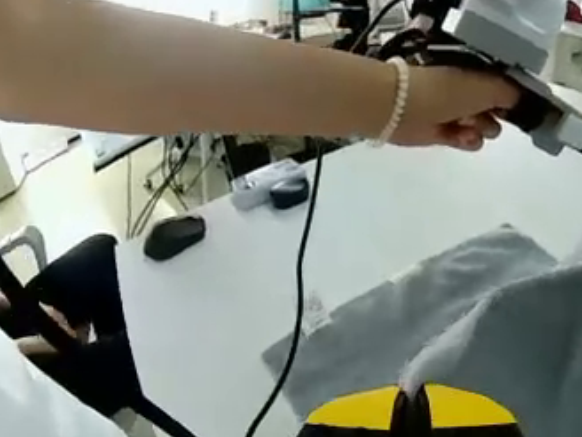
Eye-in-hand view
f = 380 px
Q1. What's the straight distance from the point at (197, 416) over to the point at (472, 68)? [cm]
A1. 35.8 cm

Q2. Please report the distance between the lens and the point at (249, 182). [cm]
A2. 57.5 cm

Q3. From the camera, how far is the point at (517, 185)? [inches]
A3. 19.3 in

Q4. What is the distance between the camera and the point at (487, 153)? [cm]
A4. 58.3 cm

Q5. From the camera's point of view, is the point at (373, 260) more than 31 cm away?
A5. Yes

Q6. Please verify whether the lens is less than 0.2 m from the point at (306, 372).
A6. No

